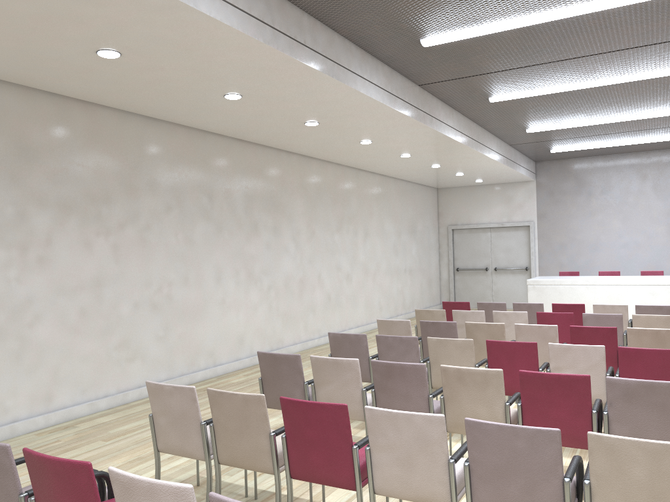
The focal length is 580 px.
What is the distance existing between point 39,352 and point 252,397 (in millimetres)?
3601

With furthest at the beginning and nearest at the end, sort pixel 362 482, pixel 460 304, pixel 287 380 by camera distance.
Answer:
pixel 460 304
pixel 287 380
pixel 362 482

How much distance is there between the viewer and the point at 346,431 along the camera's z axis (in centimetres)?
321

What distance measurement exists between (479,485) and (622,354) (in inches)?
97.5

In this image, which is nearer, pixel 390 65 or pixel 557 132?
pixel 390 65

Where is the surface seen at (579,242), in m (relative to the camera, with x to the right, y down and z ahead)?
(6.34, -0.23, 15.06)

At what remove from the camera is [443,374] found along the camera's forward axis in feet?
13.7

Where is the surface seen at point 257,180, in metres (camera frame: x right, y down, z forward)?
(-1.25, -1.14, 9.33)

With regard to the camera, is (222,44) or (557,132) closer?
(222,44)

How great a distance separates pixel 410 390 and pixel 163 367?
4.22 meters

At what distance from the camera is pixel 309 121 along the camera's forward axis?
785 cm

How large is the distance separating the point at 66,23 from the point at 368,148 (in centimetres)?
617

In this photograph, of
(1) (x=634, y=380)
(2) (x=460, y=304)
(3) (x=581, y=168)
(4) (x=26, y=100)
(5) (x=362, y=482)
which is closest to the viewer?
(5) (x=362, y=482)

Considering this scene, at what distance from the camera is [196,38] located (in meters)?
4.73

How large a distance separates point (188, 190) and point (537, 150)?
29.8 ft

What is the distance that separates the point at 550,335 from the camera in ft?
20.2

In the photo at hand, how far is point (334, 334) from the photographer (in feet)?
19.8

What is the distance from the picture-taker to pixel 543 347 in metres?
6.22

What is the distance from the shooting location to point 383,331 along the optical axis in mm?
7131

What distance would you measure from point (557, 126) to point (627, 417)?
8.42 meters

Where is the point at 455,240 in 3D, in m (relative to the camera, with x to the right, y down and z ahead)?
(3.48, -0.31, 16.75)

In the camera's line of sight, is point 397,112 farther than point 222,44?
Yes

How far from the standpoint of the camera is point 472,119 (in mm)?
10211
